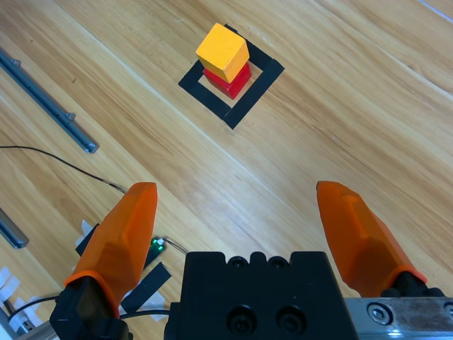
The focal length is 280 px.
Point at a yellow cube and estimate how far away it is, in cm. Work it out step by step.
Location: (222, 52)
Edges: (204, 39), (243, 66)
Apparent span = sqrt((243 - 204)^2 + (66 - 39)^2) = 47 px
Real span ≈ 5.1 cm
Distance = focal length * real span / apparent span = 280 * 5.1 / 47 = 30.4 cm
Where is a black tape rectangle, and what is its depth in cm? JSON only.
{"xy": [158, 276], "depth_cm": 38.0}
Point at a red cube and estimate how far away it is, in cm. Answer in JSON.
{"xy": [231, 90], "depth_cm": 34.0}
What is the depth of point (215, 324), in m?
0.064
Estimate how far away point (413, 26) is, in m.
0.325
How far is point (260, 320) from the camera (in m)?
0.065
